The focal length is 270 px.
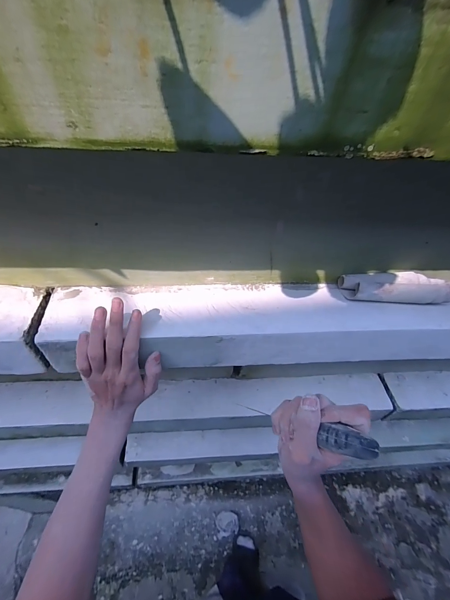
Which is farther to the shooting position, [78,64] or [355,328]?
[355,328]

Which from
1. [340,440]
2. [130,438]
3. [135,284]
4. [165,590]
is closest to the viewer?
[340,440]

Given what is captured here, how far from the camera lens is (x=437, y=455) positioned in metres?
1.084

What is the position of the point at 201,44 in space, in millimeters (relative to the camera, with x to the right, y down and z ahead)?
(-12, -121, 135)

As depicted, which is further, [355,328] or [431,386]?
[431,386]

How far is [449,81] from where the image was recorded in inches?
6.28

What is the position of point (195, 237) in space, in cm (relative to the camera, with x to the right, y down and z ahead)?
(-3.8, -7.4, 33.4)

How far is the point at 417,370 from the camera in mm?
639

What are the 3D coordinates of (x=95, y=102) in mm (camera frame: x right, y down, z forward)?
(-69, -104, 146)

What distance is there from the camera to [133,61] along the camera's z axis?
136 mm

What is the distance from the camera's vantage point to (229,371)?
577mm

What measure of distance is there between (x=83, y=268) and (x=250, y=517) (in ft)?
4.680

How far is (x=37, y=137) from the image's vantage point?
15.4 centimetres

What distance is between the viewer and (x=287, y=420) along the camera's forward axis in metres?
0.290

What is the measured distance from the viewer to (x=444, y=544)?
1241 millimetres

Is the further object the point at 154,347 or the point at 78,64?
the point at 154,347

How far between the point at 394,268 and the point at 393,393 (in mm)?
350

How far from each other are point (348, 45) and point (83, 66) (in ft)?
0.427

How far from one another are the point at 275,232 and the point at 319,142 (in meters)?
0.165

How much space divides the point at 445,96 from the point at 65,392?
0.659m

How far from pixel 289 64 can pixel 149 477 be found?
1.088m

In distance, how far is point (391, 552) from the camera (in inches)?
47.31

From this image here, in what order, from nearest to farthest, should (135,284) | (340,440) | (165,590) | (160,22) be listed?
(160,22) < (340,440) < (135,284) < (165,590)
